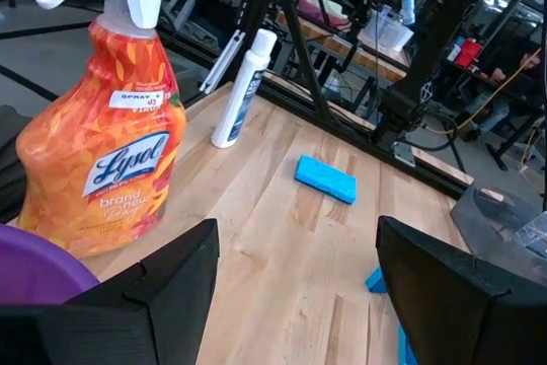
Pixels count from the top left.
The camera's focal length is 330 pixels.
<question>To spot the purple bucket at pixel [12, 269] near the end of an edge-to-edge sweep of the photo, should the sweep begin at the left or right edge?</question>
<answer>right</answer>
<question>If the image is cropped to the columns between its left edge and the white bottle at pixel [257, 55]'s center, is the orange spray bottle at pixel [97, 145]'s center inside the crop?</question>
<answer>yes</answer>
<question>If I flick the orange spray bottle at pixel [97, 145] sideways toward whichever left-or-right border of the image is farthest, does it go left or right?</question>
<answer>right</answer>
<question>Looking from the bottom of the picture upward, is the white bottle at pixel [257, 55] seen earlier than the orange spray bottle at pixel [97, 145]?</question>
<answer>no</answer>
